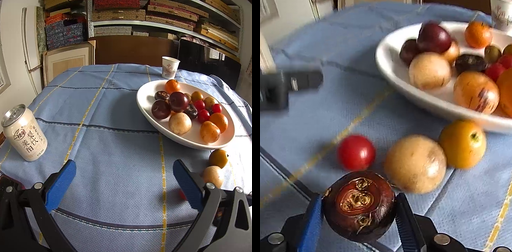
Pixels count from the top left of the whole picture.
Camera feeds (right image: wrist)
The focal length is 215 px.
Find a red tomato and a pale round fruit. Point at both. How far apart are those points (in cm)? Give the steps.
Red tomato: at (356, 152), depth ~ 15.9 cm
Pale round fruit: at (415, 164), depth ~ 13.6 cm
Difference in the image plane ~ 3.9 cm
Depth difference = 15.9 - 13.6 = 2.3 cm
Straight-line distance = sqrt(difference in the image plane**2 + depth difference**2) = sqrt(3.9**2 + 2.3**2) = 4.5 cm
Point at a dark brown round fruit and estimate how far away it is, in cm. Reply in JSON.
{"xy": [359, 217], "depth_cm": 10.6}
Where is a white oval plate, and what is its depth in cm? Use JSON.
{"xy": [388, 52], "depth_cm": 25.6}
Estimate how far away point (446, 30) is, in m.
0.197
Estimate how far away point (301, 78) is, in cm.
14.2
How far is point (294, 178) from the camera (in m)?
0.180
